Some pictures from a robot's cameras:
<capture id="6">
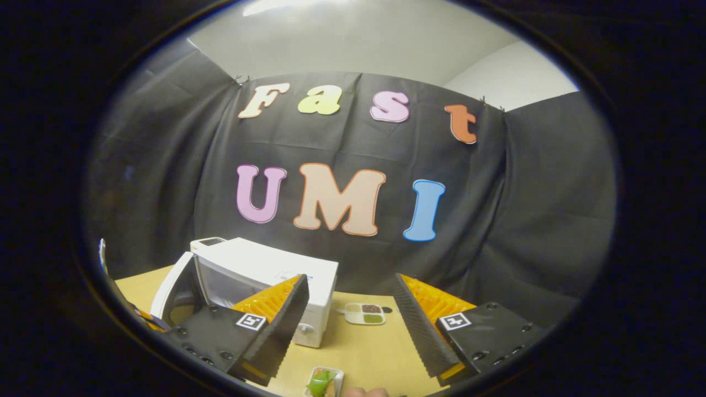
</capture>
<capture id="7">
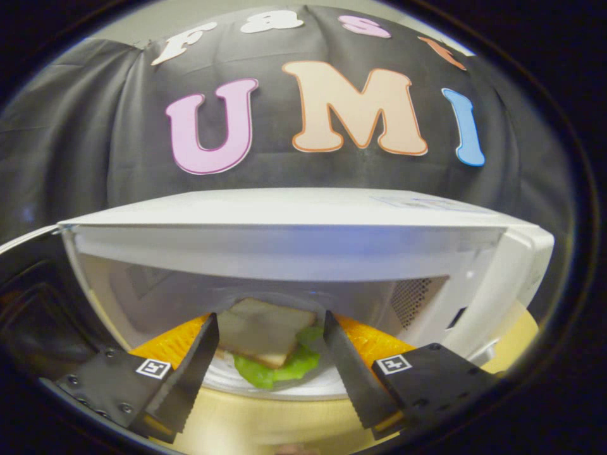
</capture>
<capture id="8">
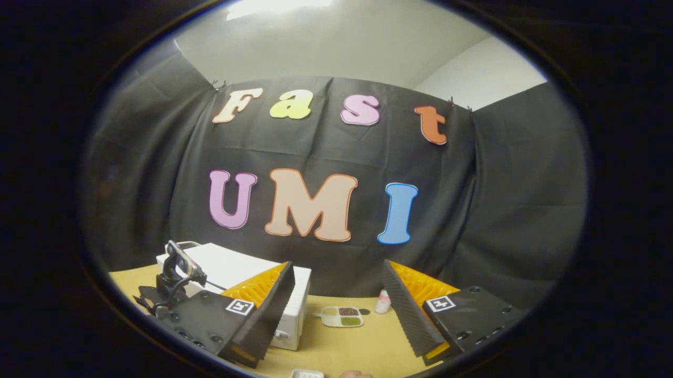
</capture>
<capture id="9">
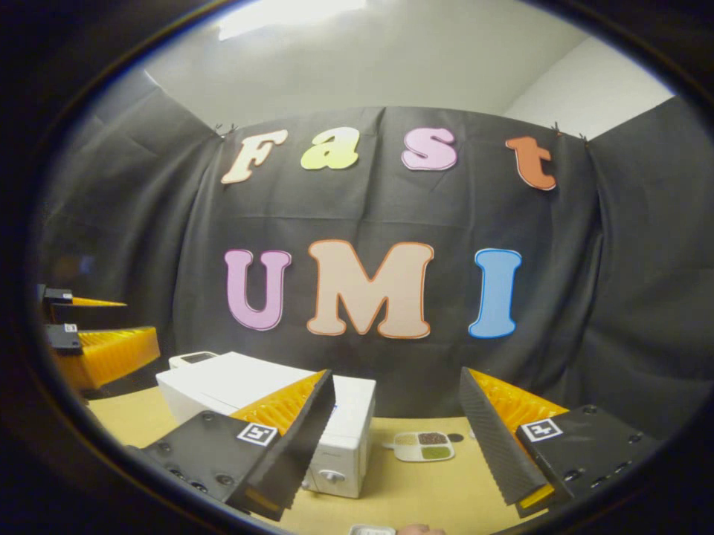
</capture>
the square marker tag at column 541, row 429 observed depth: 47 millimetres
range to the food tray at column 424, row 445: 480 millimetres
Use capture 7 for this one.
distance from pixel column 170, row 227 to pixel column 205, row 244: 22 millimetres
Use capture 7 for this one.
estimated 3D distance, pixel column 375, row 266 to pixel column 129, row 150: 810 millimetres
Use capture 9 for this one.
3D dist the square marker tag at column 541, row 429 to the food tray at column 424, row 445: 680 millimetres
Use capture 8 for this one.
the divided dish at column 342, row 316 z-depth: 521 millimetres
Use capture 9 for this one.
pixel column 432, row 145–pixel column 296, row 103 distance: 815 millimetres
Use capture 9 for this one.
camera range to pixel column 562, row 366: 575 millimetres
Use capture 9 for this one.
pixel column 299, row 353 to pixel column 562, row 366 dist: 981 millimetres
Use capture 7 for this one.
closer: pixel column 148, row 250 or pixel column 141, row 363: Pixel column 141, row 363
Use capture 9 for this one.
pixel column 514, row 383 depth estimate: 615 millimetres
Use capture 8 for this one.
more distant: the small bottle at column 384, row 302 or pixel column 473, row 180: Pixel column 473, row 180
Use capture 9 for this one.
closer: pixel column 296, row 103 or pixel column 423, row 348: Pixel column 423, row 348
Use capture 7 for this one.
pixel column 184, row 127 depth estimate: 459 millimetres
